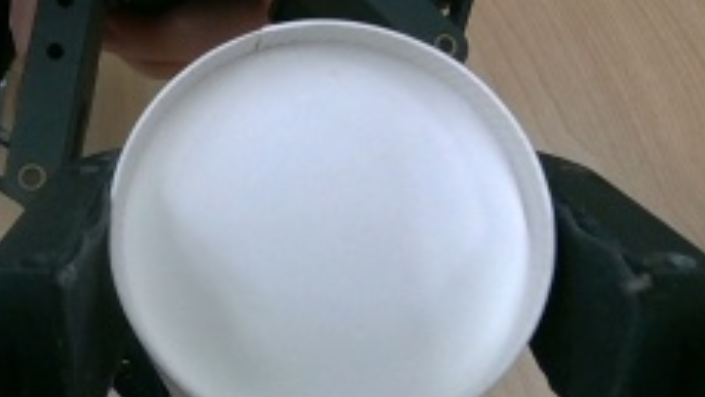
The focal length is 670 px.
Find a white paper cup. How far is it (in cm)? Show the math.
Location: (334, 223)
Opposite edges: (163, 375), (493, 97)
Apparent span = √((493 − 163)² + (375 − 97)²) = 431 px
Physical span ≈ 5.3 cm
Distance = focal length × physical span ÷ apparent span = 670 × 5.3 ÷ 431 = 8.2 cm
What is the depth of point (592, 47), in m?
0.276
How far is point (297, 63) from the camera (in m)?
0.089
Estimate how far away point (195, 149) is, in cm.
8.6
